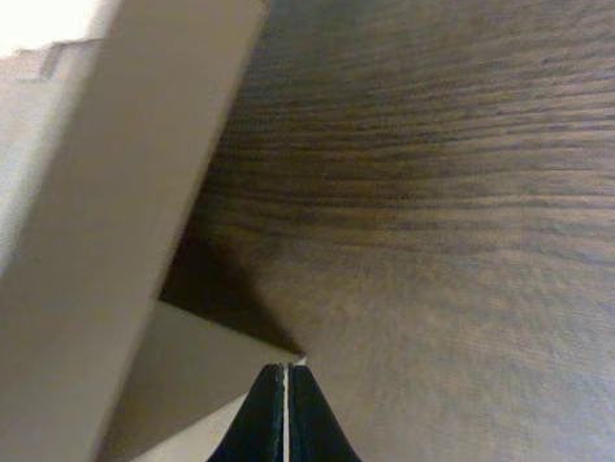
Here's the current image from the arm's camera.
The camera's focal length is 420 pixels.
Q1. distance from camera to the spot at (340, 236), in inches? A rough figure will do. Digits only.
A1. 6

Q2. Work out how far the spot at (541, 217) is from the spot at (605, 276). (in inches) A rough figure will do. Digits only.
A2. 1

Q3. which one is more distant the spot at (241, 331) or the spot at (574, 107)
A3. spot at (241, 331)

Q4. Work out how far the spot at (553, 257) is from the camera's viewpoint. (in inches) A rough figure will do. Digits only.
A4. 5

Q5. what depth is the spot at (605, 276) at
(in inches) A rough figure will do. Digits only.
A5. 5

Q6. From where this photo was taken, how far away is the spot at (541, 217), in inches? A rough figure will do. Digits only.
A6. 5

